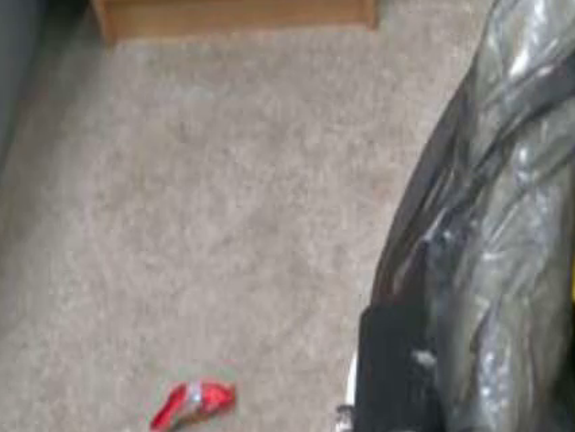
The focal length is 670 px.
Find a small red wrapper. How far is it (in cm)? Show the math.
Location: (192, 405)
Edges: (152, 417), (232, 385)
Span in pixels = √((232 − 152)² + (417 − 385)²) = 86 px
Actual span ≈ 7.4 cm
Distance = focal length × actual span / span in pixels = 670 × 7.4 / 86 = 57.7 cm
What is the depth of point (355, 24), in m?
0.957
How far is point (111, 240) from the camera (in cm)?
73.4
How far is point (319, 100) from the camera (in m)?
0.861
